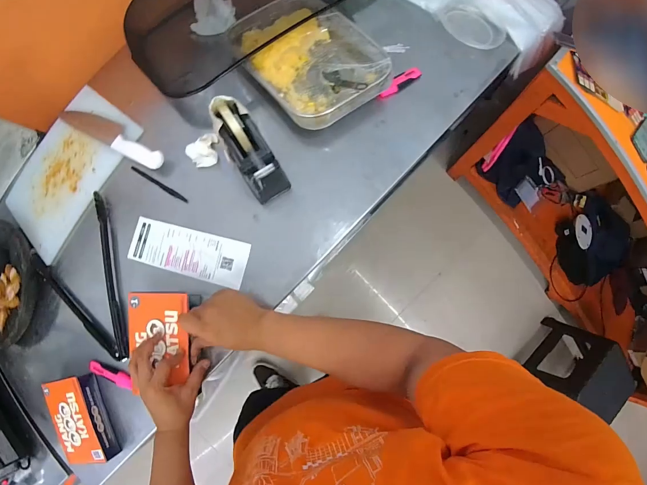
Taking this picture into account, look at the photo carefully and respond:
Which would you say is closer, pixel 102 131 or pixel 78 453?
pixel 78 453

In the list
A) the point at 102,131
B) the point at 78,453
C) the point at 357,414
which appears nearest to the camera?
the point at 357,414

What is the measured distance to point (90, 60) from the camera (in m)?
0.646

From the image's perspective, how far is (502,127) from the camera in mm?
988

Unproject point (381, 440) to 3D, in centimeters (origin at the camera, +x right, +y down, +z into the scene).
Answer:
(6.2, 19.9, 31.1)

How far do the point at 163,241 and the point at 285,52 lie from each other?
412 millimetres

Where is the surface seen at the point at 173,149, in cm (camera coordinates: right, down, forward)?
(-27.9, -18.3, 60.6)

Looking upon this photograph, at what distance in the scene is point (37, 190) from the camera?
1.853 ft

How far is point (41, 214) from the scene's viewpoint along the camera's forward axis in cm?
56.2

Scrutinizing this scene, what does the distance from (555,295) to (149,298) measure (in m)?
1.477

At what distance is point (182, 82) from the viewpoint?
0.585 meters

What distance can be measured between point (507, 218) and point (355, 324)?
1.135 meters

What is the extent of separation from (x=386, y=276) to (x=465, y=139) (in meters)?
0.745

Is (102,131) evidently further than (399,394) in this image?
Yes

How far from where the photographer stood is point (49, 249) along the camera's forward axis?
1.823 ft

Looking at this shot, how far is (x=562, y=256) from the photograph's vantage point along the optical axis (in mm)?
1220

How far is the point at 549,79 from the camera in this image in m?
0.648

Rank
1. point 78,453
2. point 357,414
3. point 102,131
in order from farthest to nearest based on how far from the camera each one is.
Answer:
point 102,131 → point 78,453 → point 357,414

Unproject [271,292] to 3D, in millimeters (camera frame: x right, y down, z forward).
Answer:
(-85, 82, 567)

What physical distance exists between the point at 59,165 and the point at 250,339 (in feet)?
1.845

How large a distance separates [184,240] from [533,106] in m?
0.911

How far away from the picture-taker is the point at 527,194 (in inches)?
48.62
